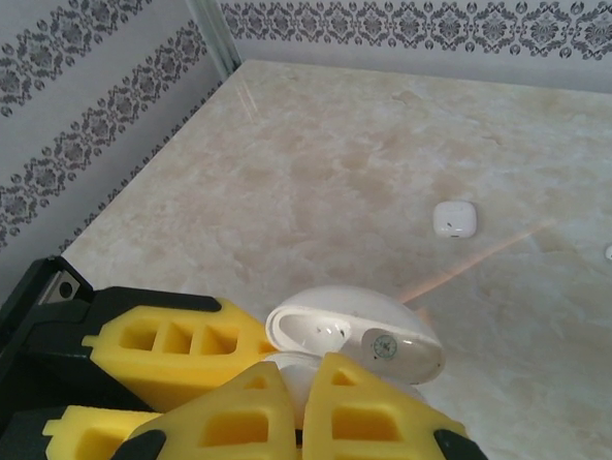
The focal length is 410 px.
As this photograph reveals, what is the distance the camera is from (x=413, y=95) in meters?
0.61

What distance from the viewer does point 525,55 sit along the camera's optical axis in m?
0.55

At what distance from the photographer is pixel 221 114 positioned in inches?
28.58

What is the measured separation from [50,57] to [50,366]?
62.9 centimetres

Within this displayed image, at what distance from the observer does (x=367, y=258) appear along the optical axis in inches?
18.30

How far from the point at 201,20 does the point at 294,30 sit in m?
0.20

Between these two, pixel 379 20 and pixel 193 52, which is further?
pixel 193 52

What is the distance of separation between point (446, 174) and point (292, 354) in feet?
1.49

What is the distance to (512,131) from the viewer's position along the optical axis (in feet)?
1.71

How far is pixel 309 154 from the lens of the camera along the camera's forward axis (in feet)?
1.96

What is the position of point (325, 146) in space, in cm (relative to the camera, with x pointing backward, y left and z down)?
(-59.9, -2.9, -12.3)

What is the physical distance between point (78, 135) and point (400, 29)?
21.19 inches

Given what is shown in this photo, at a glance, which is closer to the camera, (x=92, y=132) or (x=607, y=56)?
(x=607, y=56)

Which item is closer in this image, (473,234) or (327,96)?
(473,234)

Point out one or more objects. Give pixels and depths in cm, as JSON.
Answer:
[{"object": "open case", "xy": [365, 341], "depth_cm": 10.5}]

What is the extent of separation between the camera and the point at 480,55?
580 millimetres

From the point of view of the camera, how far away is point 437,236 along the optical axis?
18.06 inches

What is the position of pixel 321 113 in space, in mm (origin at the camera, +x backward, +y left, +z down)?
(-649, -25, -186)
